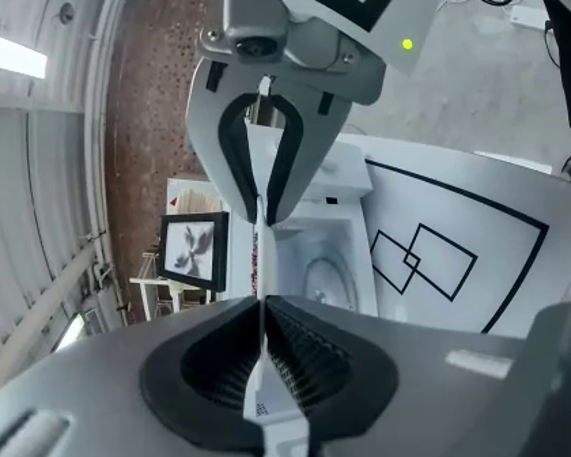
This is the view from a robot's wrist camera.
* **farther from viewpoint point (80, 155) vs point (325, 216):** point (80, 155)
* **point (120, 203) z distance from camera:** 2.27 m
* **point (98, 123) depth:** 1.60 m
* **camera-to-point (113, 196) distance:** 2.20 m
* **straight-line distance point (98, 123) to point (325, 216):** 2.76 m
